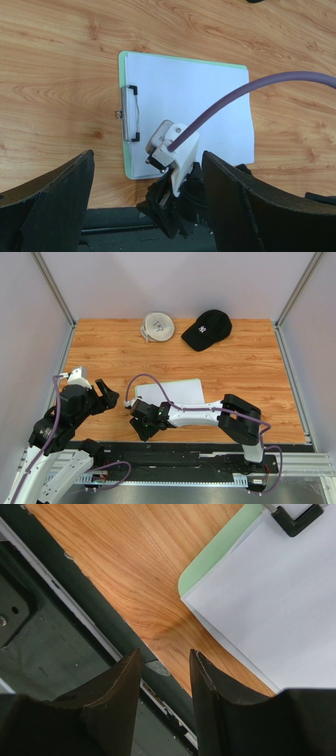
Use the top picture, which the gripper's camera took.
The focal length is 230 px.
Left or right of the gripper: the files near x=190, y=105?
right

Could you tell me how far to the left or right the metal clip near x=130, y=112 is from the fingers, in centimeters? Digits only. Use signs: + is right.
-3.2

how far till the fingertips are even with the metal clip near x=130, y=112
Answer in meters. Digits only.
0.188

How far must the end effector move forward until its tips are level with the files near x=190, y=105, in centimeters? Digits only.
24.0

